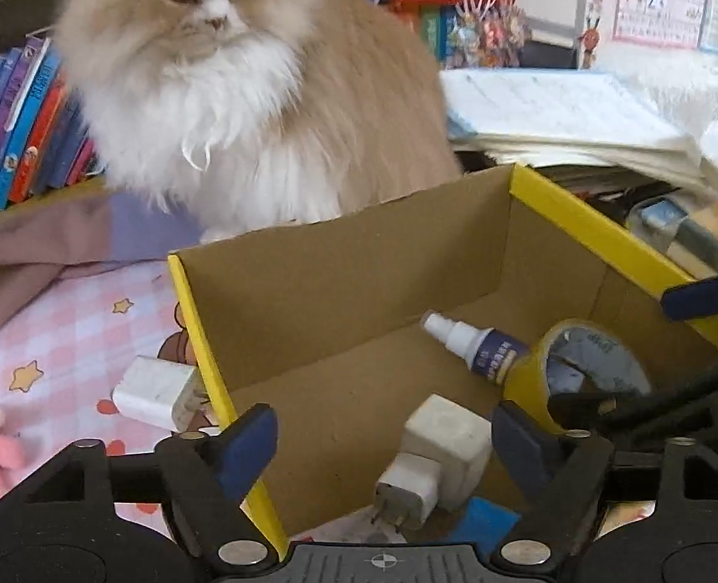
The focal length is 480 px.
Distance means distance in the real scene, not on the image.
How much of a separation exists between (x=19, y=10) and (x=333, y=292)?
2.050 feet

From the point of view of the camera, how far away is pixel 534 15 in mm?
634

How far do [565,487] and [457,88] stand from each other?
1.605 feet

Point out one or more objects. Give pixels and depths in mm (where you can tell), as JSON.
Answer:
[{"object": "small spray bottle", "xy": [472, 346], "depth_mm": 307}, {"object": "cardboard box", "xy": [591, 227], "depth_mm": 271}, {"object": "white cube adapter", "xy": [446, 434], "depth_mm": 229}, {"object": "fluffy cat", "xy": [230, 75], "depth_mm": 279}, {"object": "yellow tape roll", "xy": [572, 373]}, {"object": "white plug charger", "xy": [407, 492], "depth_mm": 217}]

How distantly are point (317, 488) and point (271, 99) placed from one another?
0.806 ft

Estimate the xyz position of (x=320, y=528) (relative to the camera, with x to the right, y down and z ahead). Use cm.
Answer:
(-2.3, 13.3, 24.8)

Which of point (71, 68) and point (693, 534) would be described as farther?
point (71, 68)

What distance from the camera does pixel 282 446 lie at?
0.946 ft

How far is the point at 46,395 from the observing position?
1.040ft

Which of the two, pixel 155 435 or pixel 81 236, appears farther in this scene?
pixel 81 236

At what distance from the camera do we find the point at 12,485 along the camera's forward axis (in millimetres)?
250

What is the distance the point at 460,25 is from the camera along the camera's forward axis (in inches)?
22.01

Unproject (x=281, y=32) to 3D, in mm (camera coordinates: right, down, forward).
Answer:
(-54, -173, 288)

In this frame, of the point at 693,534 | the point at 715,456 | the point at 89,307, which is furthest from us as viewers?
the point at 89,307

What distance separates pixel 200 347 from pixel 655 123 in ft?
1.703

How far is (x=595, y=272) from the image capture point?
0.915ft

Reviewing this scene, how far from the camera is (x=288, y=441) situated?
29.1 centimetres

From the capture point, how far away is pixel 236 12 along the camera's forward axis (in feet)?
0.841
